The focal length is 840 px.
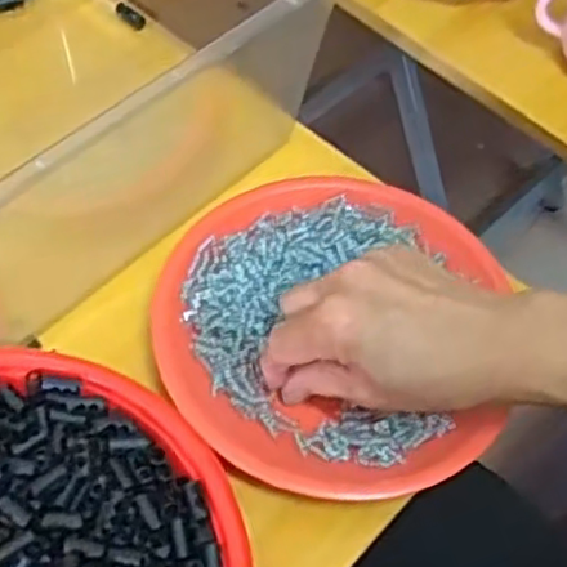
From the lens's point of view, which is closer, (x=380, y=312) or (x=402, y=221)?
(x=380, y=312)

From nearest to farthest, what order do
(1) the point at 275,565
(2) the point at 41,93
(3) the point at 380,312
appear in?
(3) the point at 380,312, (1) the point at 275,565, (2) the point at 41,93

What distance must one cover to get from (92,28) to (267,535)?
14.94 inches

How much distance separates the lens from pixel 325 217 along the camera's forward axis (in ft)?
1.63

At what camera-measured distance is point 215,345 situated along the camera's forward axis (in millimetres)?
455

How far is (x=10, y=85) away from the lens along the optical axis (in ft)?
1.85

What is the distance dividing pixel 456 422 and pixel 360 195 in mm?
150

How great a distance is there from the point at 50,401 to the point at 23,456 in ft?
0.10

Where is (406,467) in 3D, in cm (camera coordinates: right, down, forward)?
(6.1, 9.1, 42.0)

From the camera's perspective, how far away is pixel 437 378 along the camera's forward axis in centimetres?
37.7

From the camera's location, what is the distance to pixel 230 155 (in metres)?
0.54

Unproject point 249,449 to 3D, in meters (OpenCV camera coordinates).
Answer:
(-0.017, 0.082, 0.419)

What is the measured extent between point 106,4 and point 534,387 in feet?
1.39

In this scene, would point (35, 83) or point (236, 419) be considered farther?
point (35, 83)

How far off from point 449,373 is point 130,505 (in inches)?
6.30

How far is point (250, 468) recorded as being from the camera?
41.1 cm

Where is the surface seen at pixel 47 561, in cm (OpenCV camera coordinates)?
(-10.6, 12.5, 37.8)

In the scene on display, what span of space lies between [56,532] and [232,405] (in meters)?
0.11

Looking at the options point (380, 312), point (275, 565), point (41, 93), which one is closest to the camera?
point (380, 312)

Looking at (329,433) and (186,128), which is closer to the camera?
(329,433)

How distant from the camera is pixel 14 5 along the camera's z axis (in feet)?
1.98

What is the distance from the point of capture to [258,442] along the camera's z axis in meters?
0.42

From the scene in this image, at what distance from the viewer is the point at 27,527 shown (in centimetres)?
39.2
